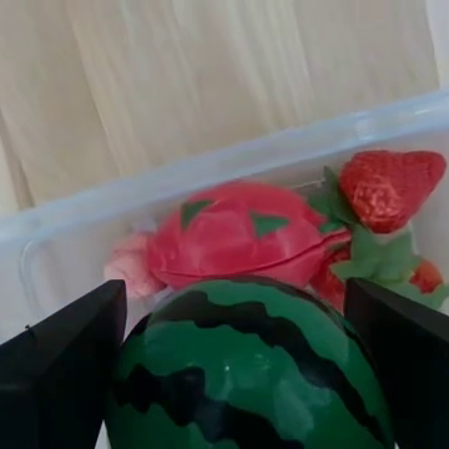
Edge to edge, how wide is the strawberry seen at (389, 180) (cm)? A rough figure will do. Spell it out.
Three centimetres
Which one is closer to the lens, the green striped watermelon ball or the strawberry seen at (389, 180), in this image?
The green striped watermelon ball
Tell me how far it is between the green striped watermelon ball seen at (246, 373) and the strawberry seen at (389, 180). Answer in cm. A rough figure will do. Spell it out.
Ten centimetres
